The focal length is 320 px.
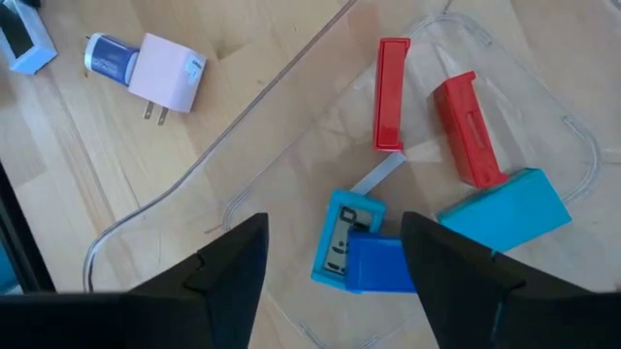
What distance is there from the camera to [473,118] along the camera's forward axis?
167 millimetres

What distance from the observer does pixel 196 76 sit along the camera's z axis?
225mm

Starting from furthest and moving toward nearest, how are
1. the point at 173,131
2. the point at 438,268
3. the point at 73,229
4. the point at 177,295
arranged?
the point at 73,229
the point at 173,131
the point at 438,268
the point at 177,295

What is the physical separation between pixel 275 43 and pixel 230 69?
0.038 m

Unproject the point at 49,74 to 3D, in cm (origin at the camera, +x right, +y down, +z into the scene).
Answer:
(-22.0, -8.3, 26.5)

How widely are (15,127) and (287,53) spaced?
25.6 centimetres

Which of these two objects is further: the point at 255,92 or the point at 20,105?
the point at 20,105

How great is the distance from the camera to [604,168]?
186 millimetres

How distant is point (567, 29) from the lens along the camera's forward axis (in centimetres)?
18.5

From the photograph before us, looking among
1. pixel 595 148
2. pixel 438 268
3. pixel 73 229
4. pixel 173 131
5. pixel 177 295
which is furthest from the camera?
pixel 73 229

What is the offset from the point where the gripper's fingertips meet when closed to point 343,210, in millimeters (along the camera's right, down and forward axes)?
(11, 6, 95)

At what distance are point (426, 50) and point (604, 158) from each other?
0.404 ft

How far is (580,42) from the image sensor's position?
184 mm

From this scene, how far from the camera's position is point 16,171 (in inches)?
11.04

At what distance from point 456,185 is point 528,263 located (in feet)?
0.217

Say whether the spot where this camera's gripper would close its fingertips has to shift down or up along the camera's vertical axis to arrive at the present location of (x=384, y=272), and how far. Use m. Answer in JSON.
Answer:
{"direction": "down", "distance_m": 0.042}

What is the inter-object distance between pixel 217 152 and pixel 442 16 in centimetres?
17.9

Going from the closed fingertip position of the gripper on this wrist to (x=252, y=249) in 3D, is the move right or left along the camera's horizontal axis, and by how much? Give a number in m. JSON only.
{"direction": "left", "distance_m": 0.026}

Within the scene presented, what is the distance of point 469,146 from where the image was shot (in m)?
0.169

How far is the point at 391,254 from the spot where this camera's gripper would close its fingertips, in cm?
9.4

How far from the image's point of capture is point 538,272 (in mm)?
64

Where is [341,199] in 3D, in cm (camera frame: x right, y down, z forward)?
(2.0, 1.7, 20.3)

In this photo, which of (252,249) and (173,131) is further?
(173,131)

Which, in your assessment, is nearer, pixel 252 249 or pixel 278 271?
pixel 252 249

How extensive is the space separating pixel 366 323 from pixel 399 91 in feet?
0.526

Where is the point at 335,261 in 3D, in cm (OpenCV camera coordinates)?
(1.7, 5.9, 20.8)

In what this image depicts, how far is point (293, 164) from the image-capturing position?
0.741 feet
